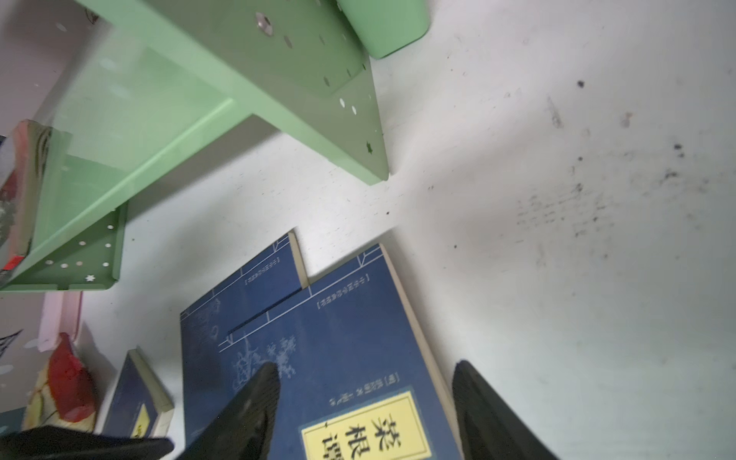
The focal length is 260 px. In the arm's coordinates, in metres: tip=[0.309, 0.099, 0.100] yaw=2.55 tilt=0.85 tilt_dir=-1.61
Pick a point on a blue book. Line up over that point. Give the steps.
Blue book: pixel (272, 276)
Going straight down, the gripper lands at: (436, 338)
Gap right in the picture ≈ -0.142 m
Gap up in the picture ≈ 0.039 m
Picture right, in the arm's axes = (cos(yaw), sin(yaw)) = (cos(2.55), sin(2.55)) = (-0.830, 0.558)
Picture up, in the arm's axes = (-sin(yaw), cos(yaw)) = (-0.558, -0.830)
Move = gap right × picture right + gap up × picture up = -0.142 × (-0.830, 0.558) + 0.039 × (-0.558, -0.830) = (0.096, -0.112) m
Target = tip + move = (0.309, 0.099) + (0.096, -0.112) = (0.405, -0.013) m
Distance to move = √(0.096² + (-0.112)²) = 0.148 m
Lined up before the move (within 0.02 m)? 0.148 ≥ 0.02, so no
